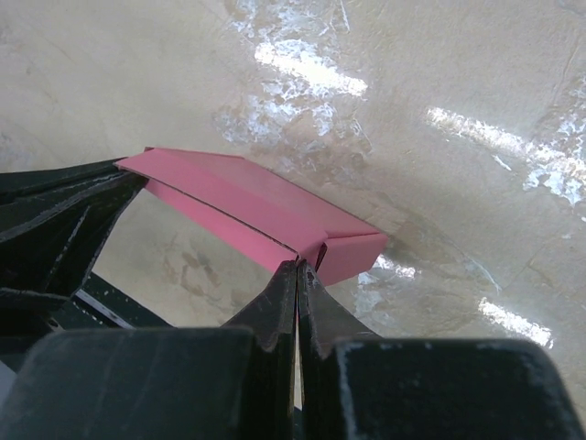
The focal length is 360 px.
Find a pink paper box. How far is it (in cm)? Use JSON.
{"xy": [276, 222], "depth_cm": 15.5}
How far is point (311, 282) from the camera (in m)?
0.116
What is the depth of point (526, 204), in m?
0.208
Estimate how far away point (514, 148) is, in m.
0.207
